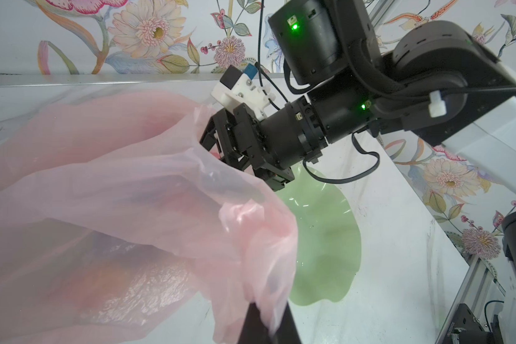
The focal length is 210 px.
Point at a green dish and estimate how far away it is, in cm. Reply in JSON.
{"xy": [329, 247], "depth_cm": 41.2}
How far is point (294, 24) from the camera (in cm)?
16.1
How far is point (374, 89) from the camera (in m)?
0.159
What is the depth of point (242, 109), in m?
0.206
